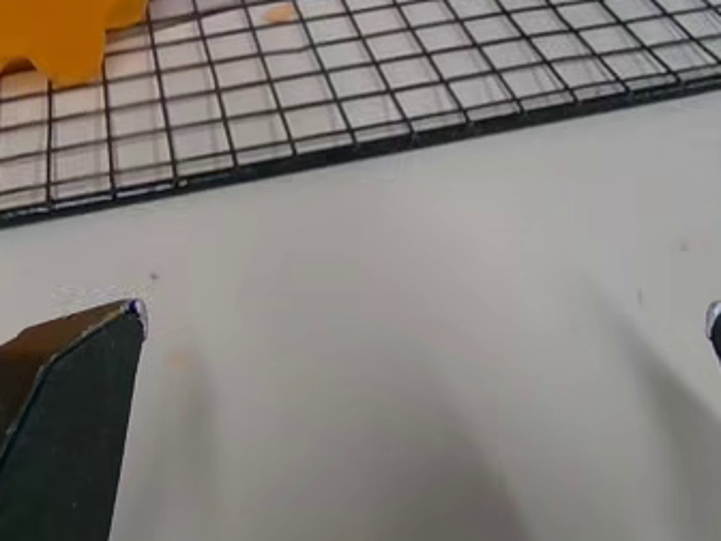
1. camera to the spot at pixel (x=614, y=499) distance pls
The camera is 5.1 inches from the spot at pixel (x=614, y=499).
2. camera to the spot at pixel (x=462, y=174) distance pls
The camera is 7.2 inches from the spot at pixel (x=462, y=174).
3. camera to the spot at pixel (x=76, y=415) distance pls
The camera is 3.2 inches from the spot at pixel (x=76, y=415).
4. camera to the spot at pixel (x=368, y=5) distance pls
The camera is 9.1 inches from the spot at pixel (x=368, y=5).
